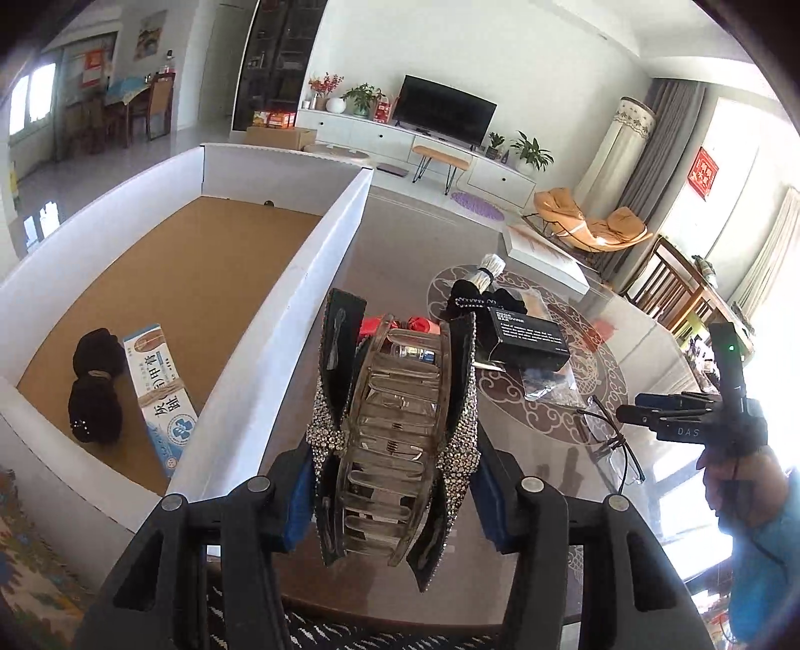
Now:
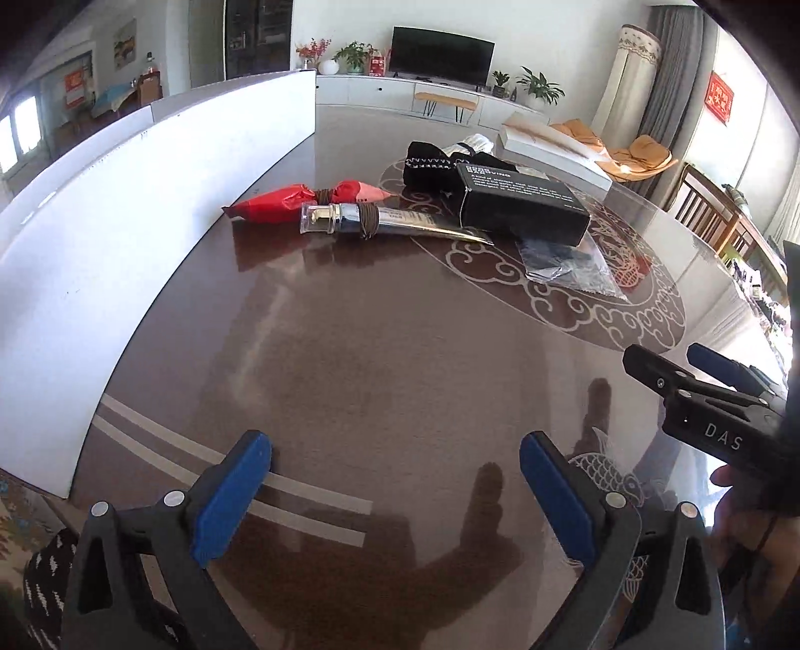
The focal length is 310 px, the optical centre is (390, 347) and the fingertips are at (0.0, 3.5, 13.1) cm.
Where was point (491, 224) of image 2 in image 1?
[506, 359]
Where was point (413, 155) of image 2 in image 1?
[459, 294]
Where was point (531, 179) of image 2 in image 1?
[536, 323]
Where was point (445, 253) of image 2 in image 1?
[478, 380]
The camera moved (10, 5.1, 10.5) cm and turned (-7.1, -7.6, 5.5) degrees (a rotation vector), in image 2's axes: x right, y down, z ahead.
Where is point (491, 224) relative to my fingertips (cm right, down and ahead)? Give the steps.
Match in image 1: (506, 359)
Lens distortion: too large to triangulate
Depth by eye ≈ 21.1 cm
Right of the camera ≈ 7.5 cm
Down from the camera ≈ -9.2 cm
From the fingertips = (right, down, depth) - fingertips = (7.5, -9.2, 21.1) - (0.0, 3.5, 13.1) = (7.5, -12.7, 8.0) cm
Between the fingers? no
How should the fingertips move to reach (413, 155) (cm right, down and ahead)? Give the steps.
Match in image 1: (459, 294)
Lens distortion: significant, but it mostly cancels in the depth
Without the rotation = (459, 294) rotated by (7.1, 7.6, -5.5) degrees = (499, 241)
Parallax in x = 499 - 413 = 86 px
Pixels from centre = 499 - 390 = 109 px
Depth = (focal length * move right - pixels from centre * move ahead) / parallax = (310 * 10 - 109 * 10.5) / 86 = (3100 - 1144.5) / 86 = 1955.5 / 86 = 22.7 cm
Right of the camera ≈ 2.0 cm
Down from the camera ≈ -16.3 cm
From the fingertips = (right, down, depth) - fingertips = (2.0, -16.3, 22.7) - (0.0, 3.5, 13.1) = (2.0, -19.8, 9.6) cm
Between the fingers? no
